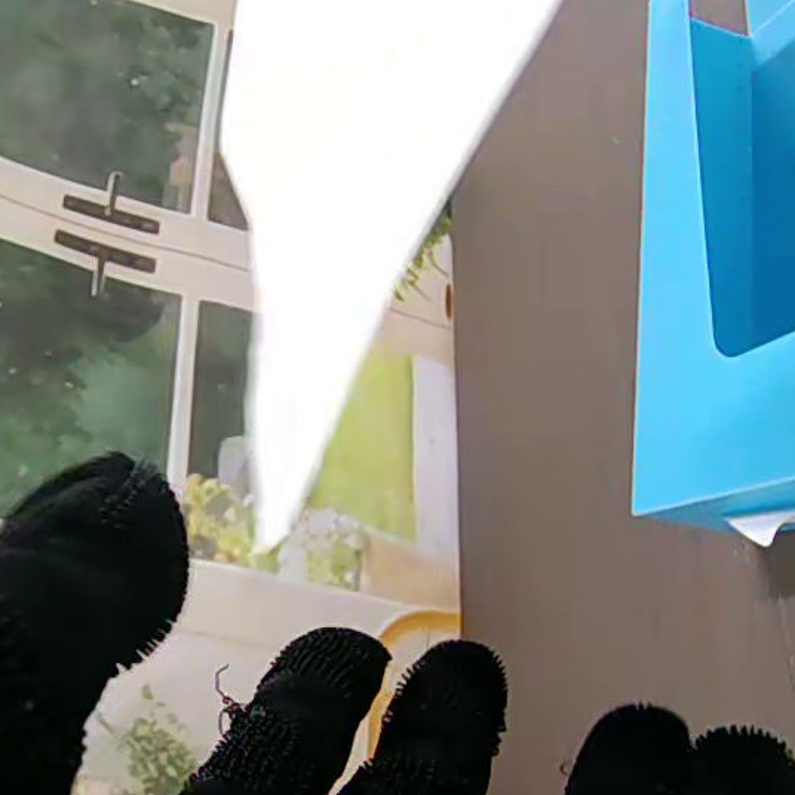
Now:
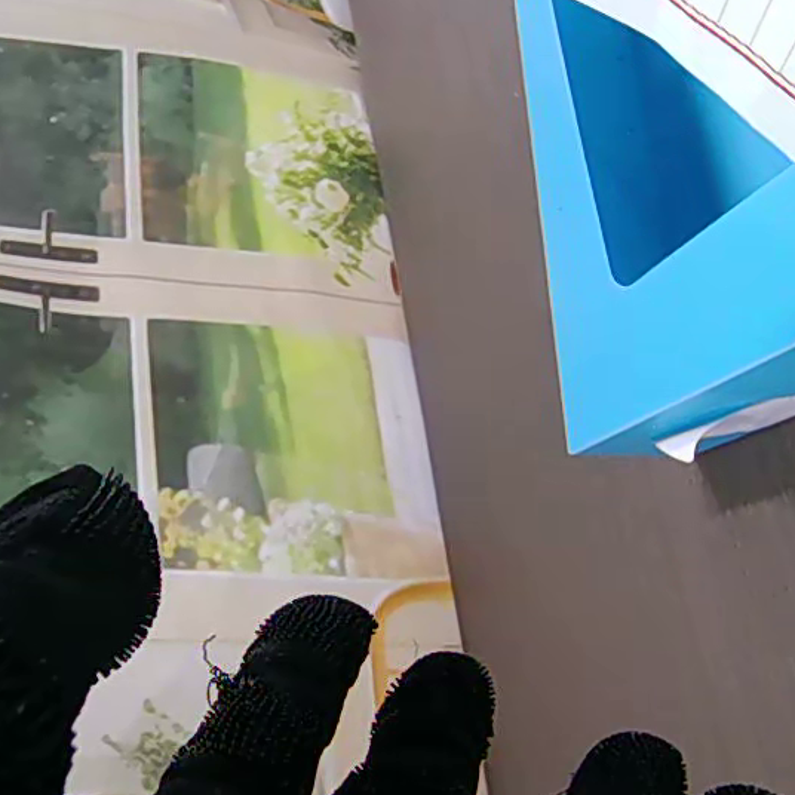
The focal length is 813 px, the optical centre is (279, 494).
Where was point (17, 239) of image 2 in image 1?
[81, 196]
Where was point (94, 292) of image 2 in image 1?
[150, 264]
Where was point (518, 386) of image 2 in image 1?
[569, 432]
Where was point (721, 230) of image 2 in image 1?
out of view
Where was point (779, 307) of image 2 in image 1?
out of view
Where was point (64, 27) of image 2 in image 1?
out of view
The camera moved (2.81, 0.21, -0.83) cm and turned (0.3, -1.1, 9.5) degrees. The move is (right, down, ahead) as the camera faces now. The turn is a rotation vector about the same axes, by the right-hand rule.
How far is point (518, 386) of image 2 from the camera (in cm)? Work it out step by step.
In image 1: (569, 432)
Lens distortion: small
With the camera's turn undone = (569, 432) rotated by (-0.3, 1.1, -9.5) degrees = (572, 387)
Disparity in x = 572 - 518 = 54 px
Pixels from centre = 572 - 279 = 293 px
Depth = (focal length * move right - pixels from centre * move ahead) / disparity = (813 * 2.81 - 293 * (-0.83)) / 54 = (2284.53 - (-243.19)) / 54 = 2527.72 / 54 = 46.8 cm
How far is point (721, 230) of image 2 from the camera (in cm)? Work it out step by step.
In image 1: out of view, so can't triangulate
Depth ≈ 23.7 cm
